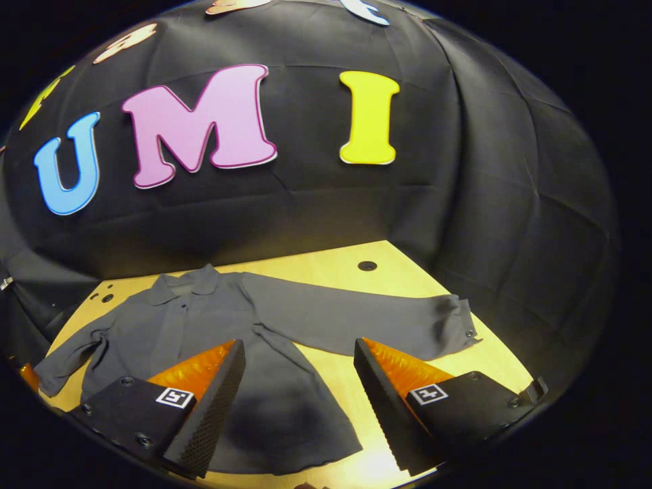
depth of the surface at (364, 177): 57.7 cm
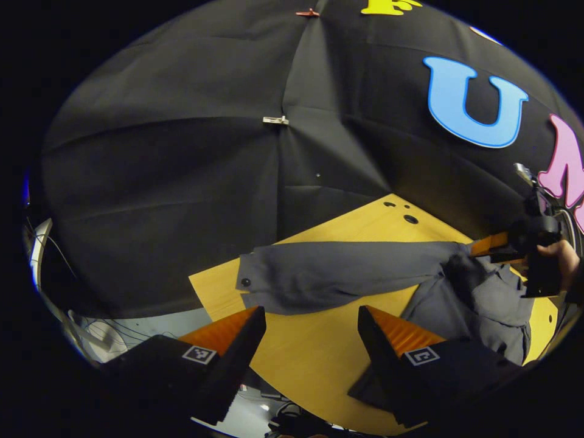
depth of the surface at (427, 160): 48.8 cm
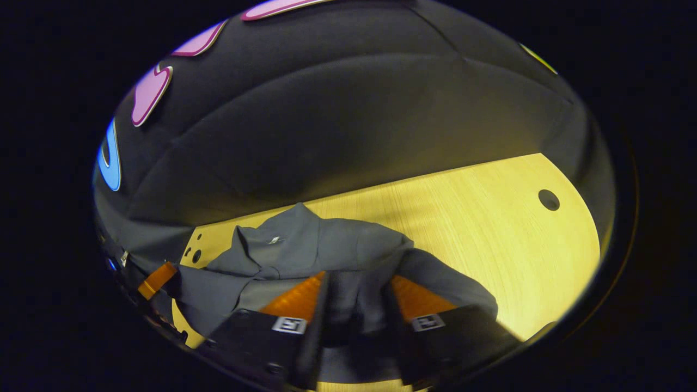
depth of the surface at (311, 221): 28.7 cm
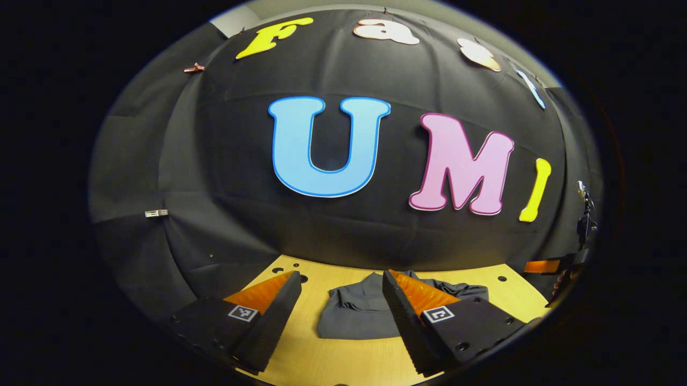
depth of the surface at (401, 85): 34.3 cm
